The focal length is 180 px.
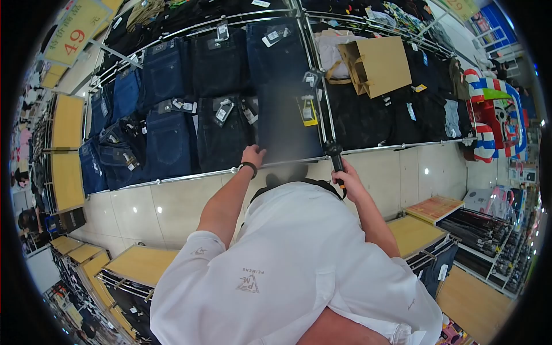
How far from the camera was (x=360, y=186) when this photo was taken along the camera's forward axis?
48.4cm

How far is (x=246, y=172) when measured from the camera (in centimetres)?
55.7

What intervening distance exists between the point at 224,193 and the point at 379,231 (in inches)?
16.89

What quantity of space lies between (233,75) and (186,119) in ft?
0.91

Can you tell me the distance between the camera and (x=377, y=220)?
0.43 meters

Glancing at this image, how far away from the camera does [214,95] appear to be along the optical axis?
68.2 centimetres

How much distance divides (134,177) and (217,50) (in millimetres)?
729

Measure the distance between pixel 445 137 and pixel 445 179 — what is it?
5.845 feet

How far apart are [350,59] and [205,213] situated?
0.81 m

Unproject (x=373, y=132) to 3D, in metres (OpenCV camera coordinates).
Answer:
(0.422, -0.163, 0.738)

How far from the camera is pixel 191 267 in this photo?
19.5 centimetres

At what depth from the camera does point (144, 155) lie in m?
0.67

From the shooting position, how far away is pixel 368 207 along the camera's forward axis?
1.499ft

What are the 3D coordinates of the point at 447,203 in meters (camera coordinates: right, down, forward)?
(1.854, 0.394, 1.301)

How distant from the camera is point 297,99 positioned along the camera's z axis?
2.094 feet

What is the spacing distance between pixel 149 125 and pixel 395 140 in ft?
3.98

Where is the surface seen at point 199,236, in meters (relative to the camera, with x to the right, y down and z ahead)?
(-0.154, 0.128, 0.287)

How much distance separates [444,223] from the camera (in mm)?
1054
